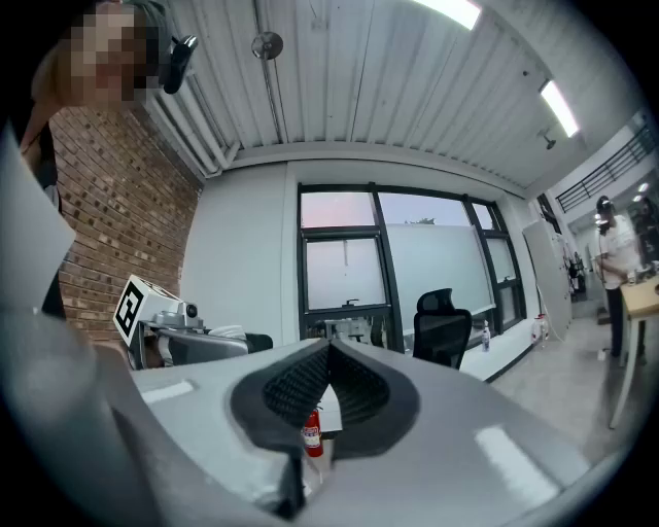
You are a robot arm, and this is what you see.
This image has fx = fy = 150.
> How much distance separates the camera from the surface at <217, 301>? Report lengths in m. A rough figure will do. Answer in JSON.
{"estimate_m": 1.1}
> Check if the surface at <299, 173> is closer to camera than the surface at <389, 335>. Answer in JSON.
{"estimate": false}
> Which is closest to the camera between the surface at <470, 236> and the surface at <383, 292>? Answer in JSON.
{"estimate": "surface at <383, 292>"}
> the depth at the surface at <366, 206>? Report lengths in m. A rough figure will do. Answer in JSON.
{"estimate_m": 1.9}
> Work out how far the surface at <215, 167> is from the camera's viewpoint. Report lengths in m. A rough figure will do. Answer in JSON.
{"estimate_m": 1.3}
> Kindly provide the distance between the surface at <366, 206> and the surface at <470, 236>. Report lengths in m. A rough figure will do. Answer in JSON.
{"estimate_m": 1.7}
